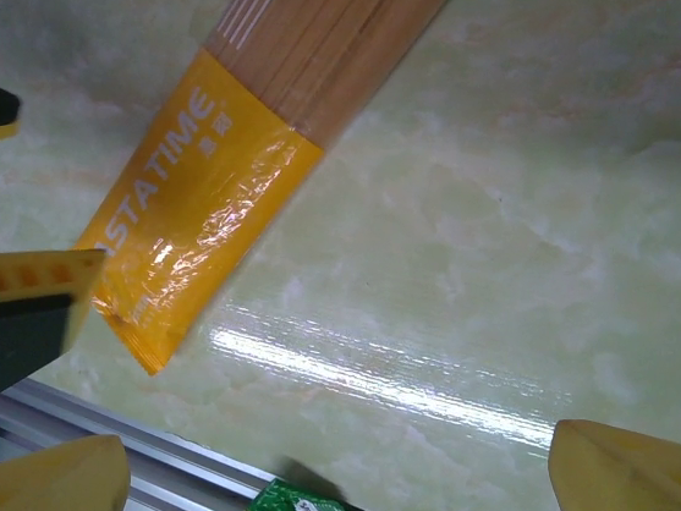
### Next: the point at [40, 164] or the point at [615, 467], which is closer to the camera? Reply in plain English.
In this photo, of the point at [40, 164] and the point at [615, 467], the one closer to the camera is the point at [615, 467].

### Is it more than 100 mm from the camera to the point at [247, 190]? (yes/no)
yes

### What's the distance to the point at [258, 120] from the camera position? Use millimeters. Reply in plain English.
The distance from the camera to the point at [258, 120] comes out to 221 mm.

